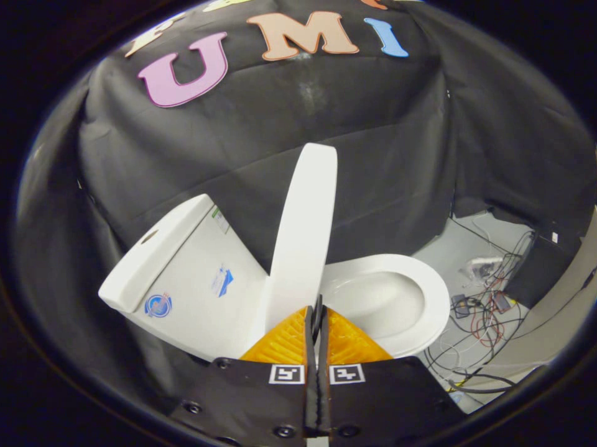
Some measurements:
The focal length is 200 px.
I'd like the distance from the camera to the tank at (178, 267). [centimetres] Roughly is fine.
30

The seat at (415, 298) and the surface at (384, 137): how much farther off is the second one? [centimetres] Roughly is fine.
30

The toilet lid at (306, 230) is how far from the camera? [centimetres] Roughly is fine.
13

Could you estimate how far the surface at (215, 95) is from the camera? [centimetres] Roughly is fine.
47

How far from the camera would you say the surface at (266, 230) is? [centimetres] Roughly is fine.
74

Estimate, in the real 3D scene, the distance from the tank at (178, 267) to the surface at (266, 230). [centimetres] Roughly is fine.
45

